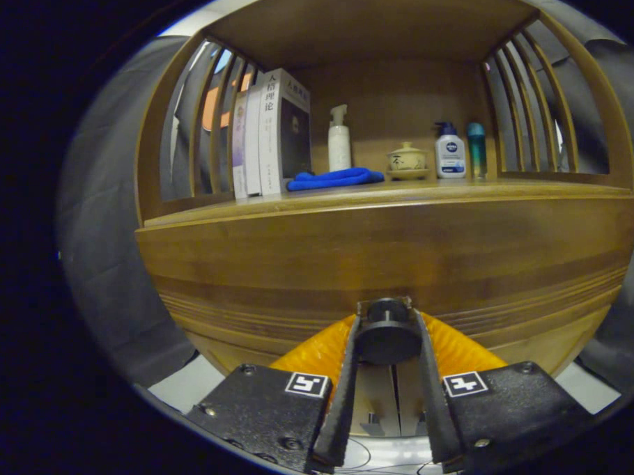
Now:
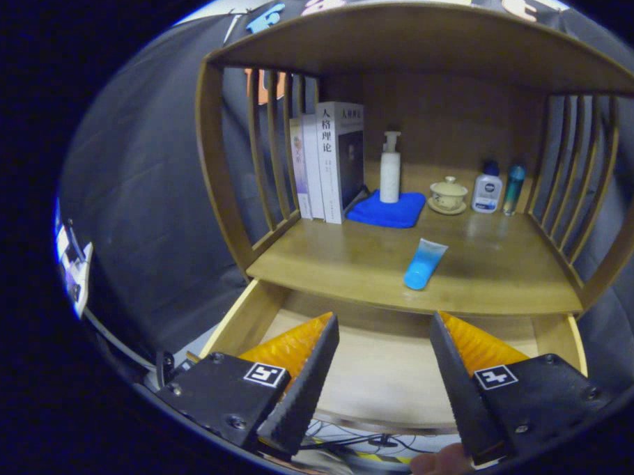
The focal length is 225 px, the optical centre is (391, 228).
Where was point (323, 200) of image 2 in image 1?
[260, 169]
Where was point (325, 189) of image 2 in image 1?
[263, 152]
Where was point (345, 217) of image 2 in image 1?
[286, 188]
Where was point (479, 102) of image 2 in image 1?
[420, 76]
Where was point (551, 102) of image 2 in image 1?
[485, 68]
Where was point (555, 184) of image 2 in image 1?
[518, 124]
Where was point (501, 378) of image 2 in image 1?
on the gripper
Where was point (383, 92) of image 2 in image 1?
[328, 80]
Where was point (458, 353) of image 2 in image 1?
on the gripper
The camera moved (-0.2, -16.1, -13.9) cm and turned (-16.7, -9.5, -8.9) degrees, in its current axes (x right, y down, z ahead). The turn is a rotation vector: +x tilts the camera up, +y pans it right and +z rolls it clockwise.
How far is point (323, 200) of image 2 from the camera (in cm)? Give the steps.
In image 1: (260, 169)
Lens distortion: too large to triangulate
Depth: about 42.0 cm
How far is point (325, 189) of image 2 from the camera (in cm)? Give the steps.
In image 1: (263, 152)
Lens distortion: too large to triangulate
Depth: about 40.4 cm
